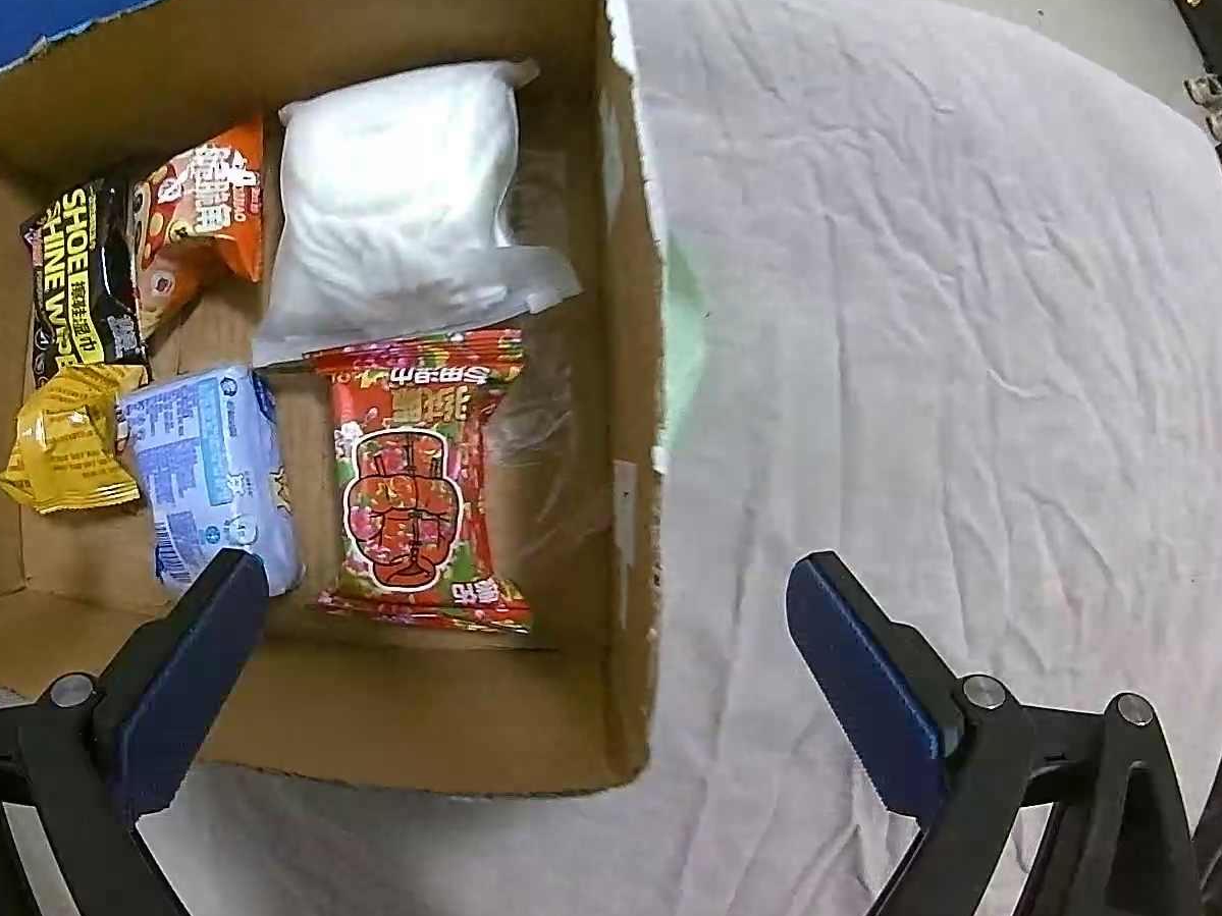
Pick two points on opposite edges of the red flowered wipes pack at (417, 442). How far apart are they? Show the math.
Actual span: about 10.5 cm
Opposite edges: (415, 341), (423, 626)
Span in pixels = sqrt((423 - 415)^2 + (626 - 341)^2) = 285 px
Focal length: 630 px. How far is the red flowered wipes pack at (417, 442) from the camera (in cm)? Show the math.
Depth = focal length * actual span / span in pixels = 630 * 10.5 / 285 = 23.2 cm
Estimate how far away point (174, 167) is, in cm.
23.4
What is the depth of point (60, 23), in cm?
44.0
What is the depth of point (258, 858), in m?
0.226
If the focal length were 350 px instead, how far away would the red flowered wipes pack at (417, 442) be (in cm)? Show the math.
Depth = focal length * actual span / span in pixels = 350 * 10.5 / 285 = 12.9 cm
